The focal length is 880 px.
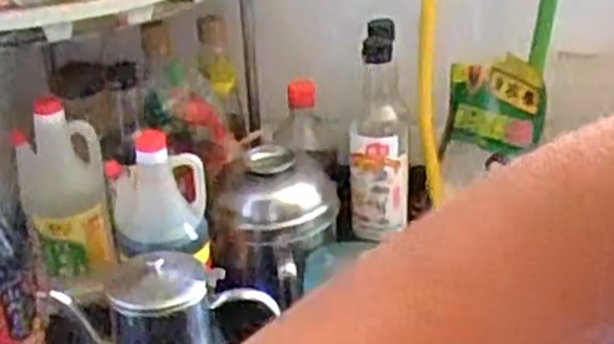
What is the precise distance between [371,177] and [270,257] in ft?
0.543

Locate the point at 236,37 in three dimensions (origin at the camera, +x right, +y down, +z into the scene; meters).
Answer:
(-0.081, -0.154, 1.013)

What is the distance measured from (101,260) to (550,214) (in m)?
0.698

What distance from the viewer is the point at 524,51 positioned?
4.232 feet

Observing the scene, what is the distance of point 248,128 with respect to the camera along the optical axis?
1.030 m

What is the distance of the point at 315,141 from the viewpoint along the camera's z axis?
104.6cm

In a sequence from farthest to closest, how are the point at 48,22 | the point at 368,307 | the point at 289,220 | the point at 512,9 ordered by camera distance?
the point at 512,9
the point at 289,220
the point at 48,22
the point at 368,307

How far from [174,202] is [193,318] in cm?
11.9

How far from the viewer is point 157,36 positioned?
96.7cm

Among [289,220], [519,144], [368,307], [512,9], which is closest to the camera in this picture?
[368,307]

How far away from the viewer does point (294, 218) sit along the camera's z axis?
0.886 m

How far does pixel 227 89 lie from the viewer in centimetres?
101.5

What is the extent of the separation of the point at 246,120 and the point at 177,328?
0.328m

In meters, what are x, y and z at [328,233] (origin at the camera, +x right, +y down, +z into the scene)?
(0.022, 0.064, 0.915)

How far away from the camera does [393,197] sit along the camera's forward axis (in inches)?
38.52

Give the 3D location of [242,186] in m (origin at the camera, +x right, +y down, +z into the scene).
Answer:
(-0.066, 0.015, 0.906)

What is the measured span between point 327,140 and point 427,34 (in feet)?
0.957

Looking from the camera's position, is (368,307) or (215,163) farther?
(215,163)

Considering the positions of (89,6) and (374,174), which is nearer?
(89,6)

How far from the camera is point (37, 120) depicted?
88.4cm

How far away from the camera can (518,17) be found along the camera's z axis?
1.231 m

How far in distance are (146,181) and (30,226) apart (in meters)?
0.151

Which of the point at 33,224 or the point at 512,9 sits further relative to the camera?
the point at 512,9
